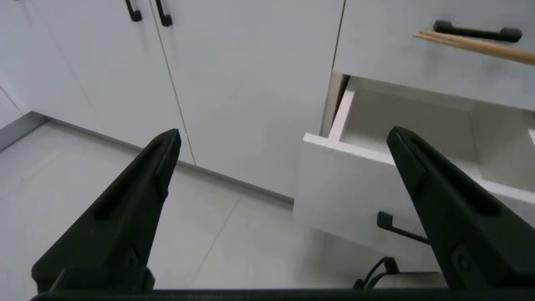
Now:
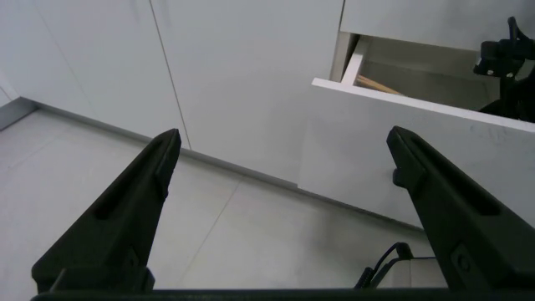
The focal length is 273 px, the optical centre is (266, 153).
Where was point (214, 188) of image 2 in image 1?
[216, 202]
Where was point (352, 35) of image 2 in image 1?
[343, 76]
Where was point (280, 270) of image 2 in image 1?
[277, 282]
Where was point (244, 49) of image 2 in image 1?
[246, 82]
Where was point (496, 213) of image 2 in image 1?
on the gripper
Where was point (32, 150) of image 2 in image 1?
[42, 162]
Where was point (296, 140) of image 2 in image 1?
[293, 163]
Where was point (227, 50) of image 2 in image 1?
[230, 82]
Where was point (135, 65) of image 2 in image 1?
[143, 89]
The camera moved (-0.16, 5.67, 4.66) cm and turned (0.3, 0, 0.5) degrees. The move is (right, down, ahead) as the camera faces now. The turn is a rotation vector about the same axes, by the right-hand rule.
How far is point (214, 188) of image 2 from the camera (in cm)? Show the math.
In image 1: (216, 202)
Lens distortion: small
With the camera's turn undone = (216, 202) rotated by (-0.3, 0, -0.5) degrees = (216, 204)
Shift in y = 204 - 188 = 16 px
Pixels from centre = 204 - 153 = 51 px
Depth = (focal length * move down - pixels from centre * move ahead) / shift = (273 * 5.67 - 51 * 4.66) / 16 = (1547.91 - 237.66) / 16 = 1310.25 / 16 = 81.9 cm
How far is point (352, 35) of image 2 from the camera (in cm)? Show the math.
In image 1: (343, 76)
Lens distortion: small
With the camera's turn undone = (343, 76) rotated by (-0.3, 0, -0.5) degrees = (342, 77)
Shift in y = 77 - 35 = 42 px
Pixels from centre = 77 - 153 = -76 px
Depth = (focal length * move down - pixels from centre * move ahead) / shift = (273 * 5.67 - (-76) * 4.66) / 42 = (1547.91 - (-354.16)) / 42 = 1902.07 / 42 = 45.3 cm
